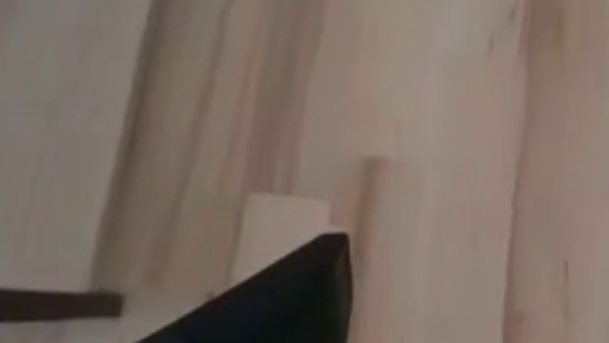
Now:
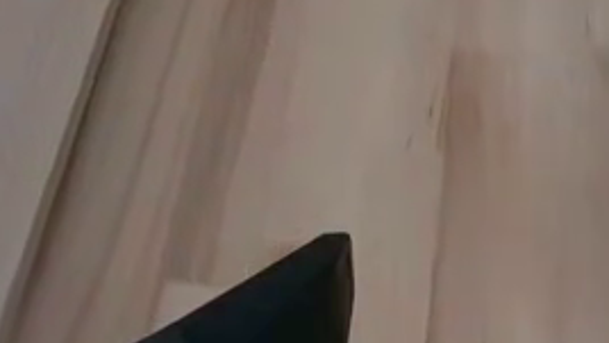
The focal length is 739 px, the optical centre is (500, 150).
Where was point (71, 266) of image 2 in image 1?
[155, 174]
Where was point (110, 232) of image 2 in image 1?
[190, 139]
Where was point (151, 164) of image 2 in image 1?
[226, 67]
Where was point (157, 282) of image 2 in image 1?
[241, 192]
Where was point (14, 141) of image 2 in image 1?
[92, 50]
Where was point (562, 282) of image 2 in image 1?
out of view
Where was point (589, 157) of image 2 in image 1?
out of view
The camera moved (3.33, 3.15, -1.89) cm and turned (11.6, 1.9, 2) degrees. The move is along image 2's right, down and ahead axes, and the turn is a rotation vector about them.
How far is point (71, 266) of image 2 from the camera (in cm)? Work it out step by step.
Same point in image 1: (155, 174)
Lens distortion: small
With the camera's turn undone = (155, 174) rotated by (-11.6, -1.9, -2) degrees = (118, 342)
Shift in y = 342 - 266 = 76 px
Pixels from centre = 342 - 150 = 192 px
Depth = (focal length * move down - pixels from centre * move ahead) / shift = (739 * 3.15 - 192 * (-1.89)) / 76 = (2327.85 - (-362.88)) / 76 = 2690.73 / 76 = 35.4 cm
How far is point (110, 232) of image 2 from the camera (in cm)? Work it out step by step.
Same point in image 1: (190, 139)
Lens distortion: small
With the camera's turn undone = (190, 139) rotated by (-11.6, -1.9, -2) degrees = (157, 303)
Shift in y = 303 - 232 = 71 px
Pixels from centre = 303 - 150 = 153 px
Depth = (focal length * move down - pixels from centre * move ahead) / shift = (739 * 3.15 - 153 * (-1.89)) / 71 = (2327.85 - (-289.17)) / 71 = 2617.02 / 71 = 36.9 cm
